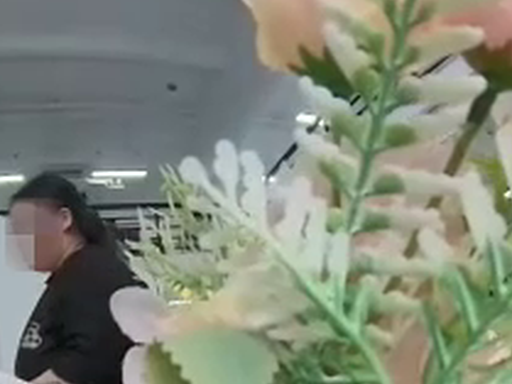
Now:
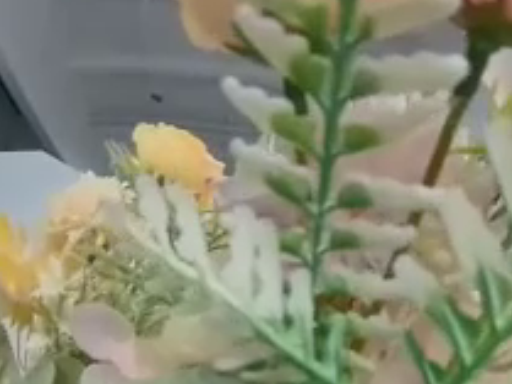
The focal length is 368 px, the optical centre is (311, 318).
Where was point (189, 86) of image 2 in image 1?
[15, 66]
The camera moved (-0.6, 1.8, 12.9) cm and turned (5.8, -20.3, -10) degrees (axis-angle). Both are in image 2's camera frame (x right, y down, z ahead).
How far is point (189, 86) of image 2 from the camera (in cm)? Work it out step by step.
Same point in image 1: (15, 66)
Lens distortion: too large to triangulate
Depth: about 470.4 cm
